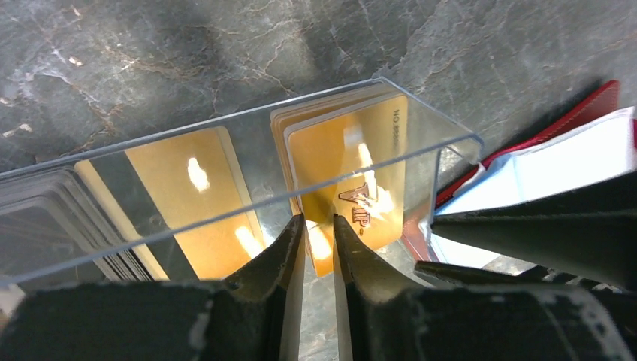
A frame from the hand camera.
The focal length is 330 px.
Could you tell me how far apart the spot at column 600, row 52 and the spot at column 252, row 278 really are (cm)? 22.5 cm.
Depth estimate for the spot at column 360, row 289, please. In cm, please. 7.0 cm.
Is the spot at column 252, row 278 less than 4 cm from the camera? No.
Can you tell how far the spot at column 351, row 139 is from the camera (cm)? 13.5 cm.
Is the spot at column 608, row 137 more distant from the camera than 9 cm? Yes.
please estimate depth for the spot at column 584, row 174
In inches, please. 7.9 in.
